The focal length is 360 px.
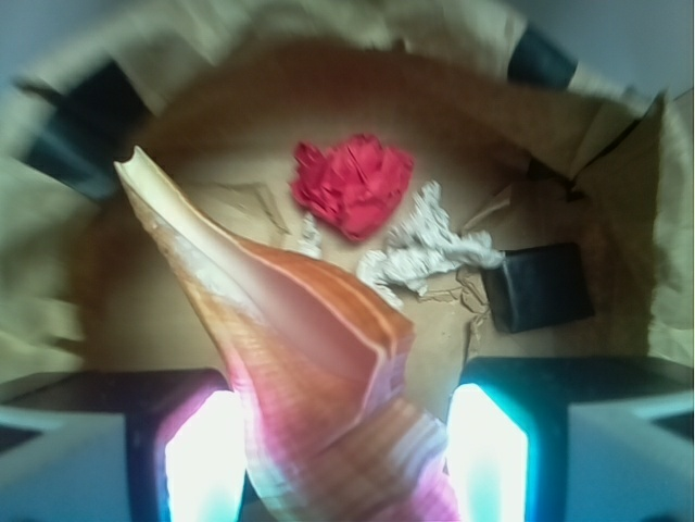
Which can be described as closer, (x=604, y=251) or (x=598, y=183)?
(x=598, y=183)

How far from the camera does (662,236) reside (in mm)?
98

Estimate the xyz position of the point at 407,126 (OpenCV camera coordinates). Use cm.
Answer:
(4.2, -7.5, 19.2)

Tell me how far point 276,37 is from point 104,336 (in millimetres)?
164

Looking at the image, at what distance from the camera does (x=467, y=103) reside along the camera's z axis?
0.498ft

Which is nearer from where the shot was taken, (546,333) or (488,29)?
(488,29)

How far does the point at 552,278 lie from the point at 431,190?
7.8cm

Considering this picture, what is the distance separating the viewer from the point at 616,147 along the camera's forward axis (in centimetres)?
11.3

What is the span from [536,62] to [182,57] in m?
0.110

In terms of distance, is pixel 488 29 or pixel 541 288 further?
pixel 541 288

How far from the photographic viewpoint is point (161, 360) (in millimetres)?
184

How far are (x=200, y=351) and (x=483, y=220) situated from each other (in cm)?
16.9

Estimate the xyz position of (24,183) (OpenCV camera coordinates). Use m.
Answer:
(-0.084, -0.023, 0.091)

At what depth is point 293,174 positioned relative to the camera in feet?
0.640

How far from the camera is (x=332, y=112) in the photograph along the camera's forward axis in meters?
0.183

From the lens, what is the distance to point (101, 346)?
0.593 ft

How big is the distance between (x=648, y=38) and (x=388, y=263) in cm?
20.1

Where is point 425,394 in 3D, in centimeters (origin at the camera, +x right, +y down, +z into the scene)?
(5.2, 7.0, 19.5)

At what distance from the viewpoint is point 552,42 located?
9.9 centimetres

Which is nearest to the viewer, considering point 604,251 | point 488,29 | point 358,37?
point 488,29

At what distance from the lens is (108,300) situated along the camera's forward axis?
18.4 cm

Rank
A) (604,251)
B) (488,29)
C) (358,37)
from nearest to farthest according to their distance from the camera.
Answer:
(488,29)
(358,37)
(604,251)

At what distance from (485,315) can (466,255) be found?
4.4cm
